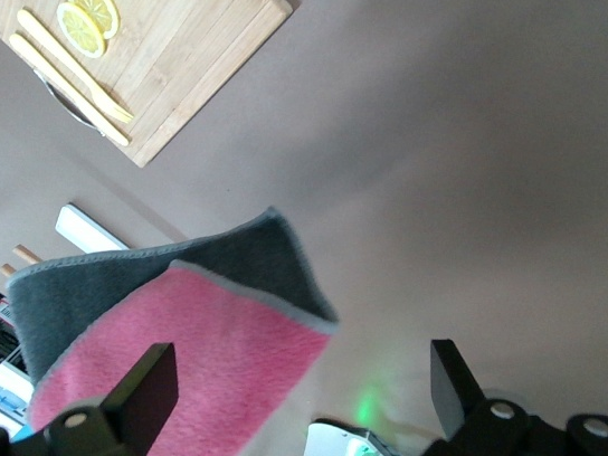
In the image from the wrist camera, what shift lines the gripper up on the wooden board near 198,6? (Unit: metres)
left by 0.110 m / up by 0.199 m
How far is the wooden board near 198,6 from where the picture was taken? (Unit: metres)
~0.391 m
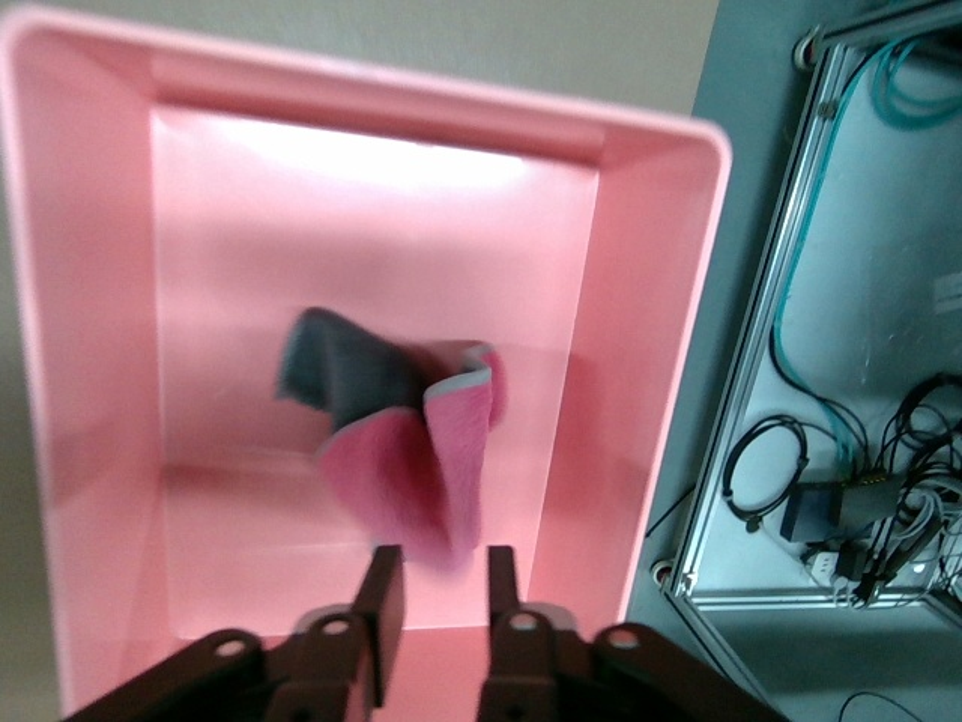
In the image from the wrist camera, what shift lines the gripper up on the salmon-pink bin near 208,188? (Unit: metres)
left by 0.119 m / up by 0.129 m
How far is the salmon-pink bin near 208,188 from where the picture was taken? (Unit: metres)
~0.273 m
